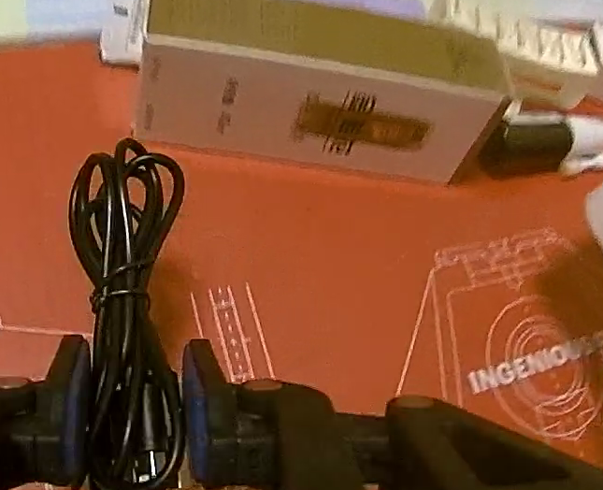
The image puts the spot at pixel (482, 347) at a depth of 26.9 centimeters.
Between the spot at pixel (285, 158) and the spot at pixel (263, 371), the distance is 9.1 centimeters.
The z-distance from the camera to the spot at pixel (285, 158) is 28.4 centimeters.
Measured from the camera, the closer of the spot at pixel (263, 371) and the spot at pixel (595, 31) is the spot at pixel (263, 371).
